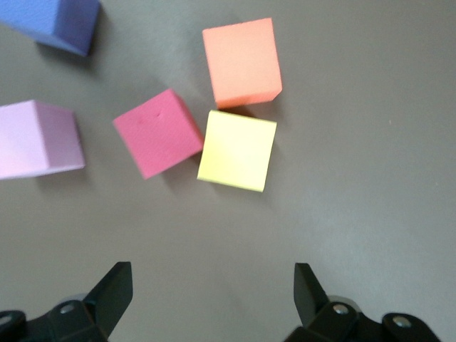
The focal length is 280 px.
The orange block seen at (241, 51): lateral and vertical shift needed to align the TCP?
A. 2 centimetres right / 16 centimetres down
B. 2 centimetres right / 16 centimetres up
B

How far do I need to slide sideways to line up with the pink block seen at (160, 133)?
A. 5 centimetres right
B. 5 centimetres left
B

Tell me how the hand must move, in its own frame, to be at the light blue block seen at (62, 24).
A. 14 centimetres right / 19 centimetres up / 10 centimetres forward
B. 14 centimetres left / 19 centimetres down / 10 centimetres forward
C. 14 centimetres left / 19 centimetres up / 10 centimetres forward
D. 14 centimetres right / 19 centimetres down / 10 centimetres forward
C

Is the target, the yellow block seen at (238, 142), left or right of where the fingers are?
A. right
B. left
A

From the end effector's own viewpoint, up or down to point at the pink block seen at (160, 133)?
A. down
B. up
B

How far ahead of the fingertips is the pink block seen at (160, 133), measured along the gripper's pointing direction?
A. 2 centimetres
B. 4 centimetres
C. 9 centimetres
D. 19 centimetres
C

